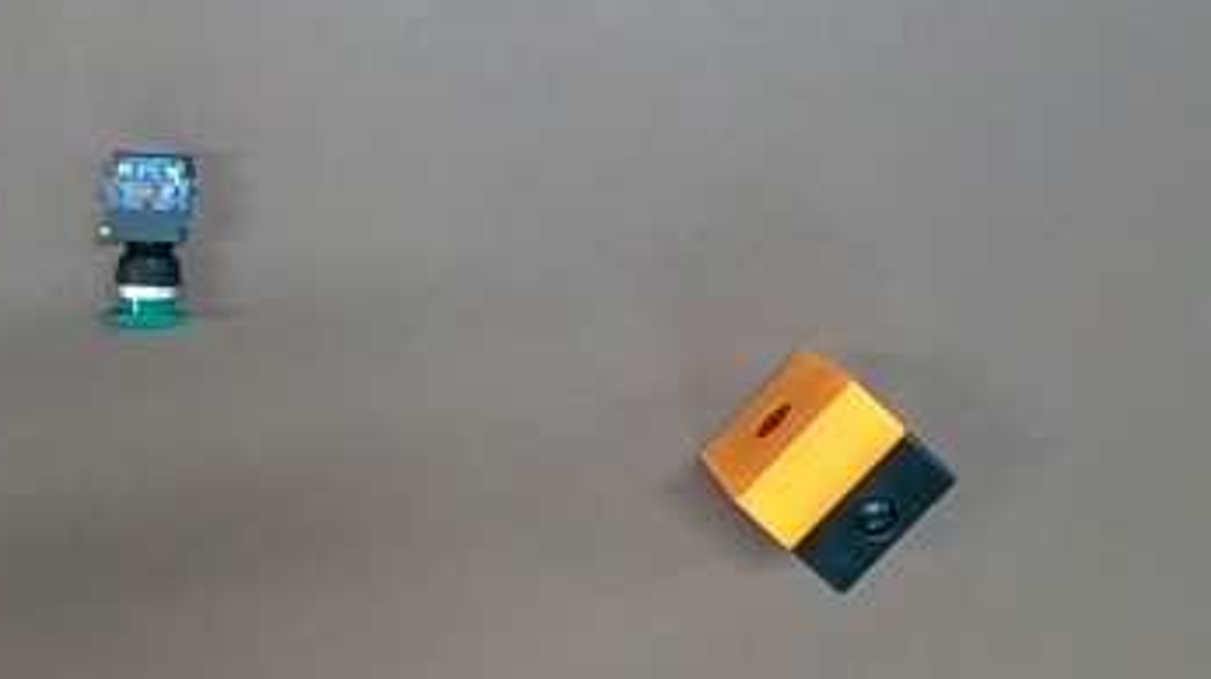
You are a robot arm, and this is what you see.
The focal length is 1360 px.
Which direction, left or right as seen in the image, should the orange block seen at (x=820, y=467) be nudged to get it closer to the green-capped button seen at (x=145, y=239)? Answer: left
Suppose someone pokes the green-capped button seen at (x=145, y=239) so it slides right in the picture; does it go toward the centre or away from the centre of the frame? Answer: toward the centre
